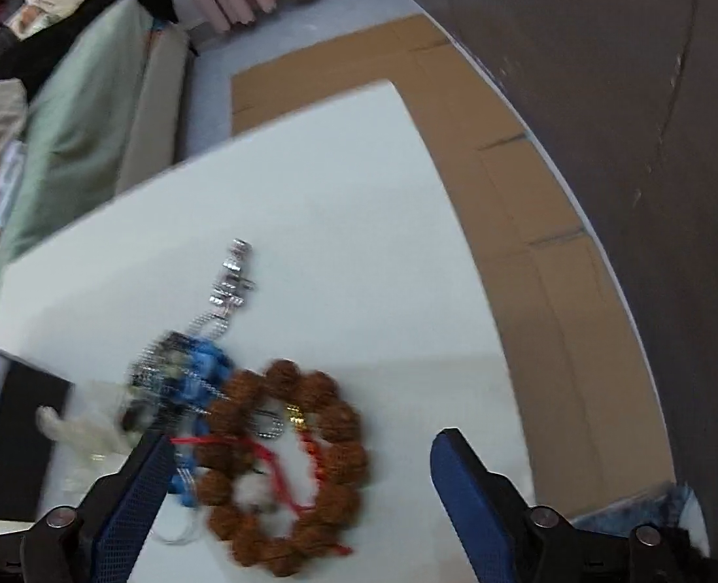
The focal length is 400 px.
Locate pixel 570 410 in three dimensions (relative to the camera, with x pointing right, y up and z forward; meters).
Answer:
(0.326, -0.167, 0.532)

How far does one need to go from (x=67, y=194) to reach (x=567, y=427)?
83.2 cm

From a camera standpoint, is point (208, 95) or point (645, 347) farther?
point (208, 95)

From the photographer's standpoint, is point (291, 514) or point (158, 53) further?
point (158, 53)

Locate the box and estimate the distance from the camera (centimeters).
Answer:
(0, 436), 16.5 centimeters

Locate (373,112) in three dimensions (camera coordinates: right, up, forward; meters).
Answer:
(0.013, 0.122, 0.256)

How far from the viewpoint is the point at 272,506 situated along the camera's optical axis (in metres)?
0.161

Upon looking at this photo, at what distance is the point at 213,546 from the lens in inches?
6.29

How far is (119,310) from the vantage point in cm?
24.4

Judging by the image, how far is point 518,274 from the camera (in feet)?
2.121

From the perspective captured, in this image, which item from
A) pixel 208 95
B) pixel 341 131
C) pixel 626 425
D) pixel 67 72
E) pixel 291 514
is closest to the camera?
pixel 291 514

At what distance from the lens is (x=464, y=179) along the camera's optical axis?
2.494 ft

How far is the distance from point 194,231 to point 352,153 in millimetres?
116

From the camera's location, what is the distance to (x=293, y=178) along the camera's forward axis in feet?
0.817

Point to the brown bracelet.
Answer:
(288, 468)

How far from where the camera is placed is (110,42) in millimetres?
692

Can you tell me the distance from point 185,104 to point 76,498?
4.352 ft

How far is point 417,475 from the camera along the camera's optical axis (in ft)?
0.510

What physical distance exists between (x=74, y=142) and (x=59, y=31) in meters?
0.658
